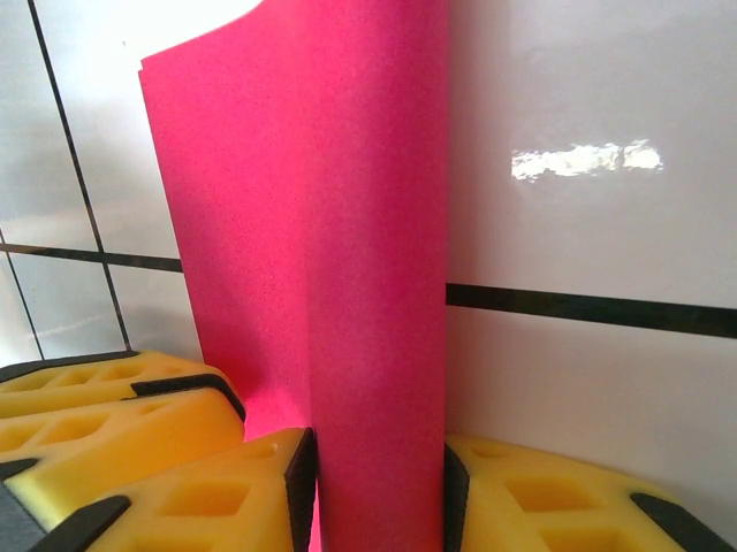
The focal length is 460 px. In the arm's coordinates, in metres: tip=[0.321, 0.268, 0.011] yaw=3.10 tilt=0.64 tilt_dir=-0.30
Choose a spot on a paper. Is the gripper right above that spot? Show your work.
Paper: at (334, 230)
Going straight down, the gripper lands at: (378, 448)
Gap right in the image ≈ 0.000 m
Gap up in the image ≈ 0.047 m
Image right, in the arm's axes = (cos(yaw), sin(yaw)) = (cos(3.10), sin(3.10)) = (-0.999, 0.042)
Image up, in the arm's axes = (-sin(yaw), cos(yaw)) = (-0.042, -0.999)
Move = gap right * image right + gap up * image up = 0.000 * (-0.999, 0.042) + 0.047 * (-0.042, -0.999) = (-0.002, -0.047) m
Goal = tip + move = (0.321, 0.268) + (-0.002, -0.047) = (0.319, 0.221) m
Distance to move = sqrt((-0.002)^2 + (-0.047)^2) = 0.047 m
Lined up (within 0.02 m)? 0.047 >= 0.02, so no
